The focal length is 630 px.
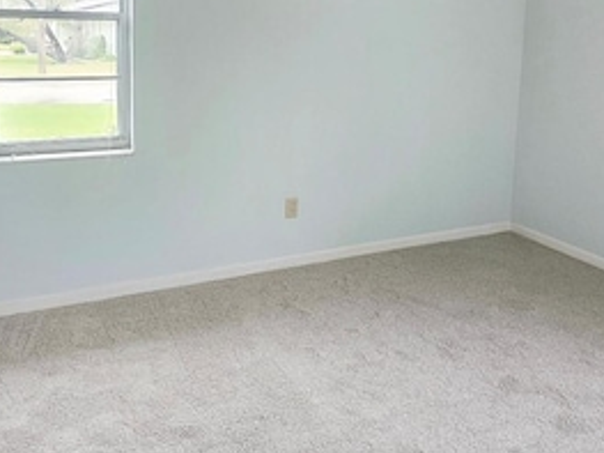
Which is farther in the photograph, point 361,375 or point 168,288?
point 168,288

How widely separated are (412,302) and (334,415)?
1.02 meters

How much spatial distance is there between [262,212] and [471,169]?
58.8 inches

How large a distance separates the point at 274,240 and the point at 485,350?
131 cm

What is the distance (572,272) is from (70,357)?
2.66 m

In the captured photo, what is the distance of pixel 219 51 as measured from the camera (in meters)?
3.11

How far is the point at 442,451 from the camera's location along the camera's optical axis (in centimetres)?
219

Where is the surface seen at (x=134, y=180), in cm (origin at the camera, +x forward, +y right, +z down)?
(313, -80, -25)

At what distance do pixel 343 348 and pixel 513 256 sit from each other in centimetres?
158

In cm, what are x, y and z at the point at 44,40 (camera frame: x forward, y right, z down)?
(281, -115, -85)

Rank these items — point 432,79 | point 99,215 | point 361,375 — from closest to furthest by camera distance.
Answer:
point 361,375 < point 99,215 < point 432,79

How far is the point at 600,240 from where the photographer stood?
3696 millimetres

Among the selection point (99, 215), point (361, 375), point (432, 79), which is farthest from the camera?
point (432, 79)

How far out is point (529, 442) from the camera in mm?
2232

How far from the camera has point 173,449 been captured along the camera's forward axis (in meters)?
2.20

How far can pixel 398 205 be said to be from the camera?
3.93 m

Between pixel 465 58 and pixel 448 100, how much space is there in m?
0.28

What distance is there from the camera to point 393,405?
2435 millimetres

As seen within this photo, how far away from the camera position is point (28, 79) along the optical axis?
2.83 meters

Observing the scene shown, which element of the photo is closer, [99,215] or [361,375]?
[361,375]

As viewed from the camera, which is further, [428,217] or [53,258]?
[428,217]

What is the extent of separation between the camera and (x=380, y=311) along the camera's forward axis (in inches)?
124

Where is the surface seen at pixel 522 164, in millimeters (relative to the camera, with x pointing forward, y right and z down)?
(4175, 1491, -436)
